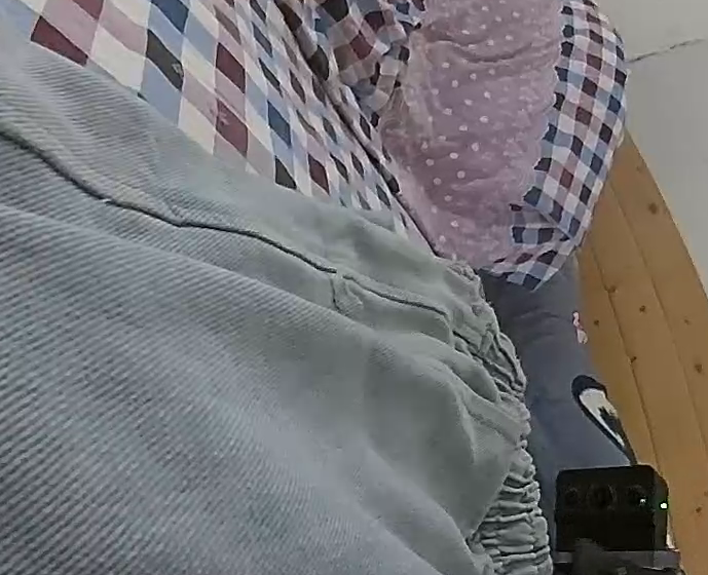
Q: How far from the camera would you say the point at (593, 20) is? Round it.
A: about 85 cm
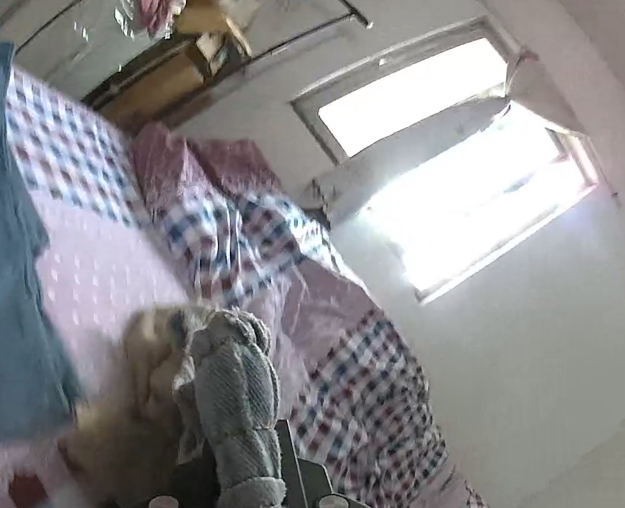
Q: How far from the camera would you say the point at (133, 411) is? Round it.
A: about 27 cm
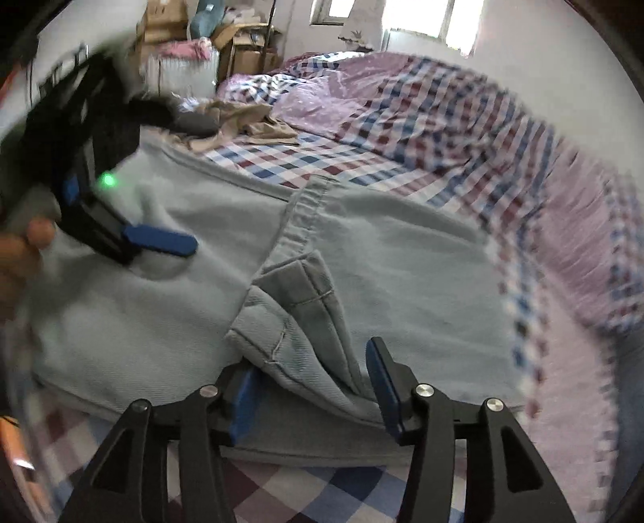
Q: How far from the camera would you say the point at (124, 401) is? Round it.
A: about 9 cm
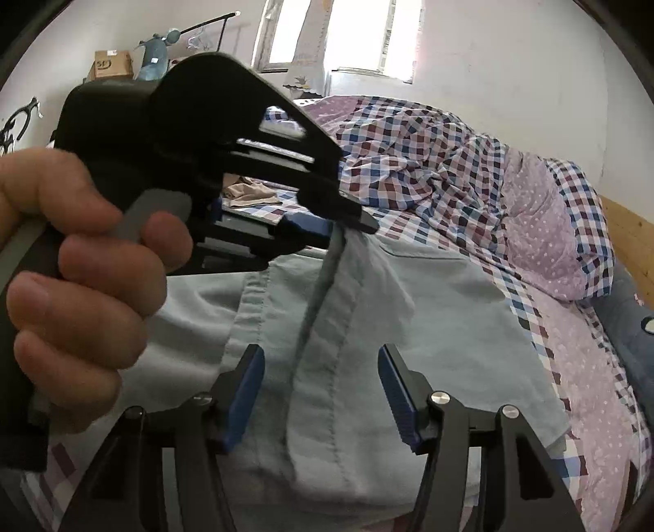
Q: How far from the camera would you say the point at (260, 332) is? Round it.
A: about 17 cm
